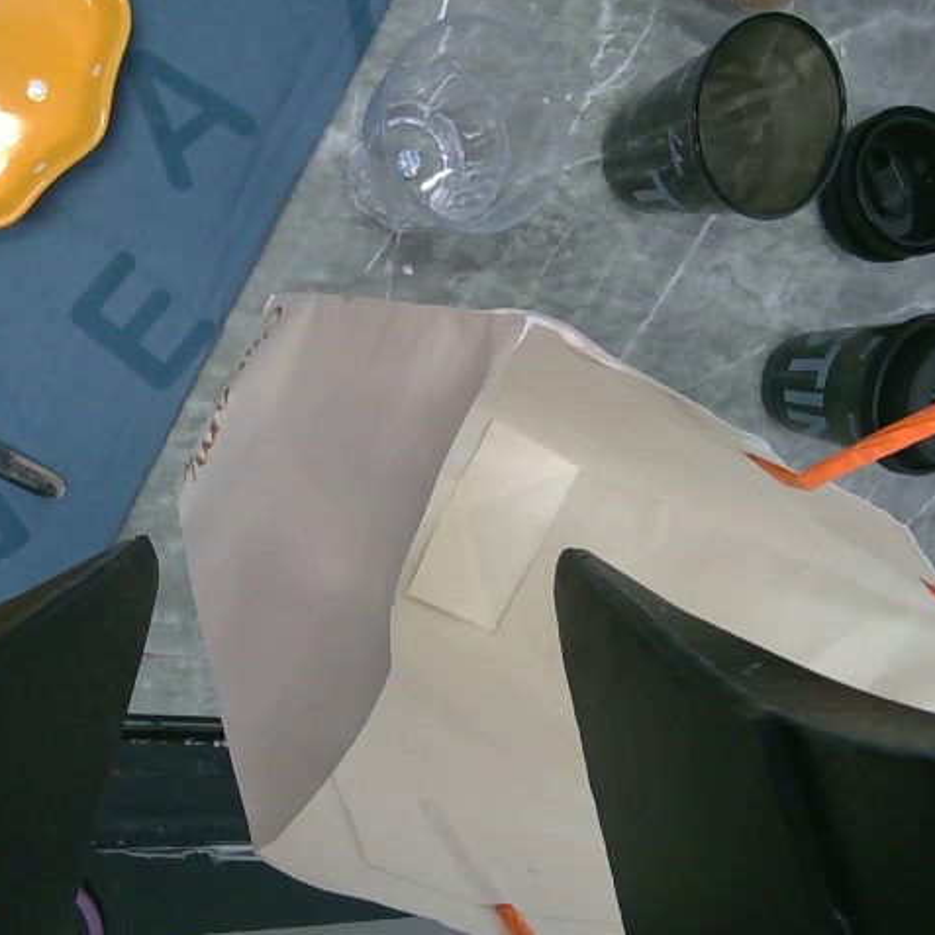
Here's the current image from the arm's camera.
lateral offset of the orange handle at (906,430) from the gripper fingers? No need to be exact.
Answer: 10 centimeters to the right
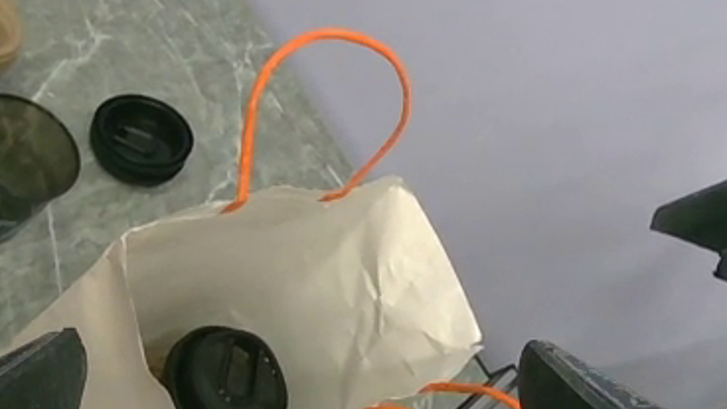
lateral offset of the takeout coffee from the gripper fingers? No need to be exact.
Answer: 6 centimeters to the left
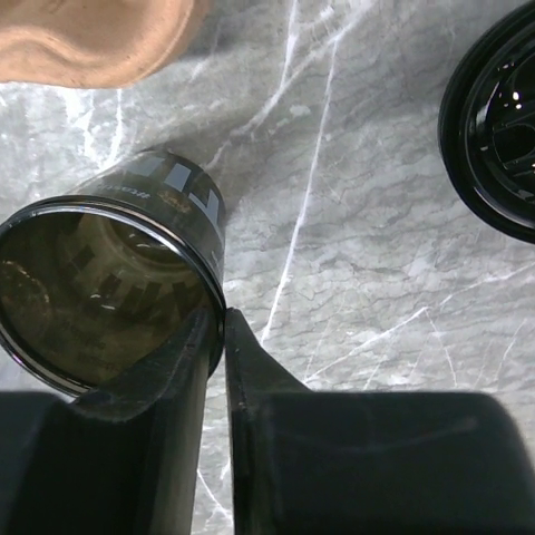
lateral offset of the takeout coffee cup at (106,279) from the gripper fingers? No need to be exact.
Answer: 5 centimeters to the left
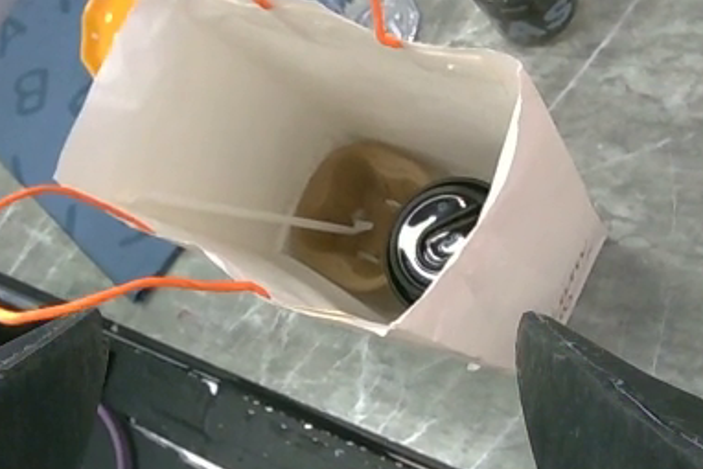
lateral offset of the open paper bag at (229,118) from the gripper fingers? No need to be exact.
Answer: 6 centimeters to the left
